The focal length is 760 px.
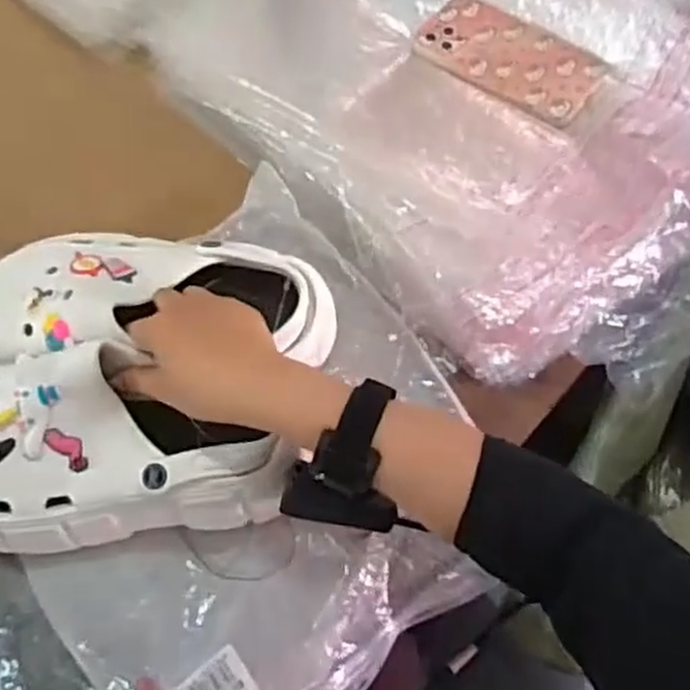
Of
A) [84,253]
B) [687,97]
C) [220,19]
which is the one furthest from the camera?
[220,19]

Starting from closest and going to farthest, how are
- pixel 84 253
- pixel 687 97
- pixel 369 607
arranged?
1. pixel 369 607
2. pixel 84 253
3. pixel 687 97

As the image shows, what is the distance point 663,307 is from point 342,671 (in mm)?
350

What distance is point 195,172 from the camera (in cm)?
75.4

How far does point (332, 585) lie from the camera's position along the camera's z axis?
18.41 inches

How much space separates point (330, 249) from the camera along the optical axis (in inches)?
24.08

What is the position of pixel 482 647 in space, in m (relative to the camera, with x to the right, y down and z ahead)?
(0.101, 0.224, 0.547)

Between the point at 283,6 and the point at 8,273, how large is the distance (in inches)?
14.18

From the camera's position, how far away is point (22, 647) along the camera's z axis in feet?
1.570

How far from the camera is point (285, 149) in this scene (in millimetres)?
632

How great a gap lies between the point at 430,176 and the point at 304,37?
8.65 inches

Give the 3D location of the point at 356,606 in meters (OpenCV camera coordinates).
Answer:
(0.007, 0.164, 0.469)

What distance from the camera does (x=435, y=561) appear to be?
1.671ft

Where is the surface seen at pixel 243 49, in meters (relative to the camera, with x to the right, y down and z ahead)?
(-0.091, -0.268, 0.703)

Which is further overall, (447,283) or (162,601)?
(447,283)

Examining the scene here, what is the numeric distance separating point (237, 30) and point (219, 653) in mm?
538

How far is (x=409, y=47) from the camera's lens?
0.674 metres

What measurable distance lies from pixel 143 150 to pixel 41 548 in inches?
15.95

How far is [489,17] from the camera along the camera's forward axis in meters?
0.669

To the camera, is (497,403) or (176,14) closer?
(497,403)

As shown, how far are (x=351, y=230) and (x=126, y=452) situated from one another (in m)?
0.241

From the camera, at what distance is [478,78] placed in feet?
2.111
